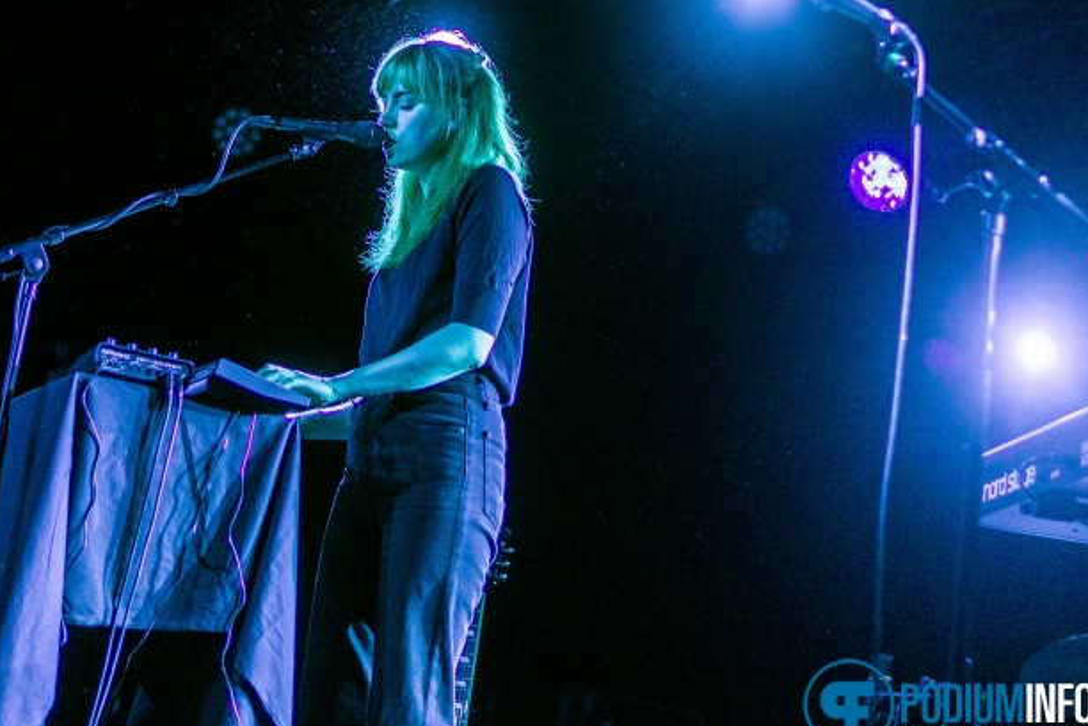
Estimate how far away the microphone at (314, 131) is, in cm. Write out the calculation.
Edges: (246, 120), (386, 137)
Physical size parallel to the image plane ≈ 36.7 cm
Size in the image = √((386 − 246)² + (137 − 120)²) = 141 px
Focal length ≈ 1130 px
Distance = focal length × physical size / size in the image = 1130 × 36.7 / 141 = 294.1 cm
